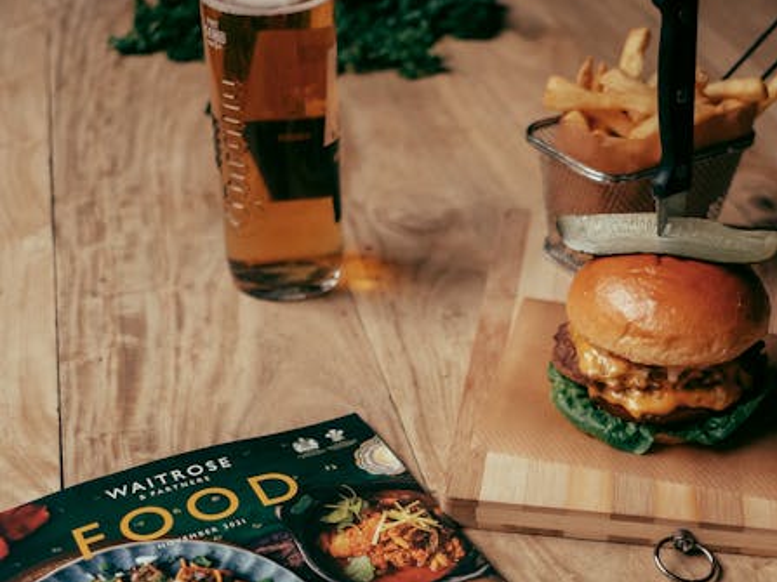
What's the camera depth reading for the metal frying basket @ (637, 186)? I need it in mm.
about 848 mm
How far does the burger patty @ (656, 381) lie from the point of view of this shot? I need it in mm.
about 743 mm
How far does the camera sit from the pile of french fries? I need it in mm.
about 830 mm
